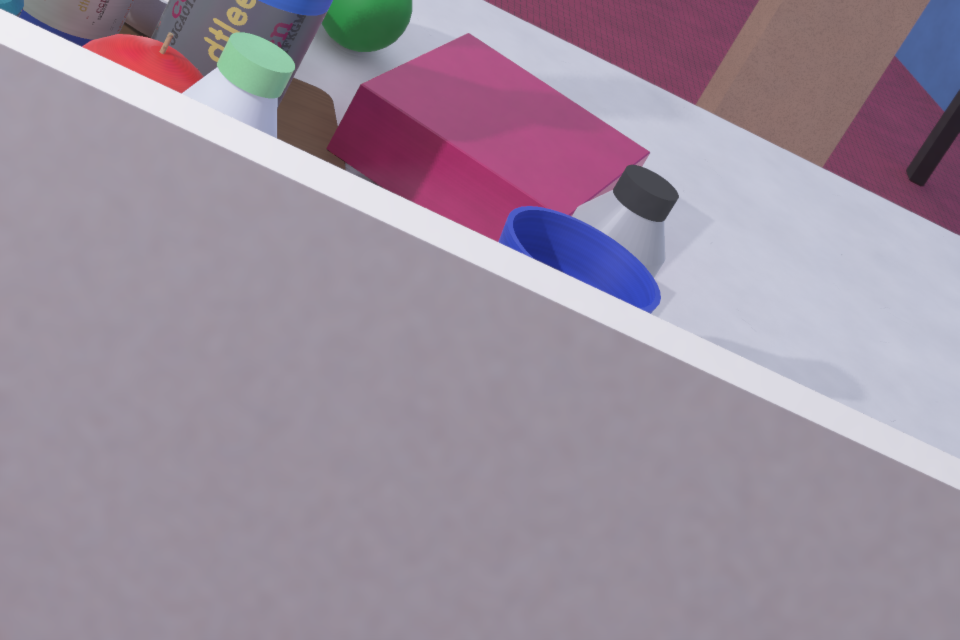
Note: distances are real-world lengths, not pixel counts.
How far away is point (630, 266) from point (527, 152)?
0.165 m

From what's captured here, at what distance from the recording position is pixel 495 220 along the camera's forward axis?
1199 millimetres

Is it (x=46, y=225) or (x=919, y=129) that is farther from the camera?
(x=919, y=129)

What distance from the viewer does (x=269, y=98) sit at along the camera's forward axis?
0.953 metres

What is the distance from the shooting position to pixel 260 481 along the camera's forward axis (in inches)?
25.17

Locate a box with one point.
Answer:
(479, 138)

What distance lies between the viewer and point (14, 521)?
2.118ft

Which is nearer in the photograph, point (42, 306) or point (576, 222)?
point (42, 306)

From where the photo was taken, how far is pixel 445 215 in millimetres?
1208

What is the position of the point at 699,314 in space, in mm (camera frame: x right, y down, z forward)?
(124, -3, 1289)

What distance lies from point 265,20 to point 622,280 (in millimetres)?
210

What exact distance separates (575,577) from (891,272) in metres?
0.893

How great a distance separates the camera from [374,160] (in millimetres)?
1213

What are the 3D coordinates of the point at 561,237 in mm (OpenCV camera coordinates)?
(39, -40, 1098)

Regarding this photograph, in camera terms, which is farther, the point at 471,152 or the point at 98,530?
the point at 471,152

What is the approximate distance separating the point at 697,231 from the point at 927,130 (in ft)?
10.366

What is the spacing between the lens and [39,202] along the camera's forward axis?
599 mm

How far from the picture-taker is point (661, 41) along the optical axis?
4.084 meters
